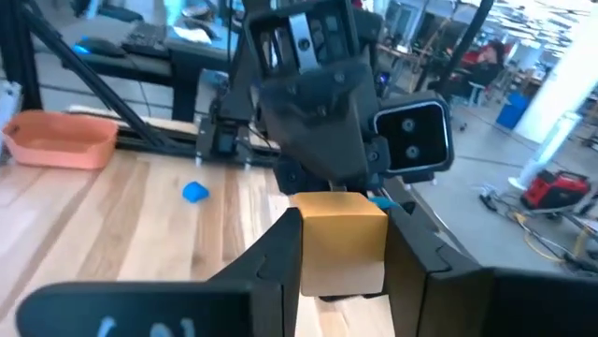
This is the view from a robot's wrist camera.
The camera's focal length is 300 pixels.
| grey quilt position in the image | not visible |
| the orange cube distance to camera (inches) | 3.8 |
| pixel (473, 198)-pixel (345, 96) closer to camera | pixel (345, 96) |
